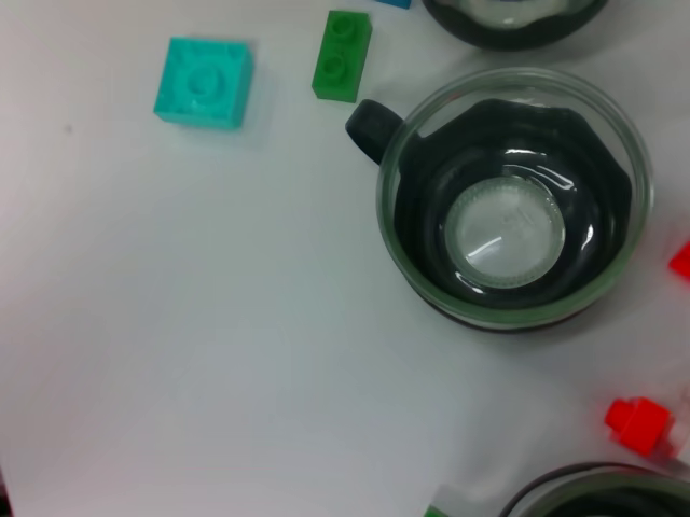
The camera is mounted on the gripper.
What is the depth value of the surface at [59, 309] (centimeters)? 25.4 cm
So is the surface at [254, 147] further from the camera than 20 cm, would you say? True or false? True
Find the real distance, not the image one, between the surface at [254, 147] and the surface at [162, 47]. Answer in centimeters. 6.0 cm
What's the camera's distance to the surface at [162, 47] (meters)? 0.269 m
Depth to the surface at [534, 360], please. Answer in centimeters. 22.0 cm
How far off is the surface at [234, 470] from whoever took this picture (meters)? 0.230 m
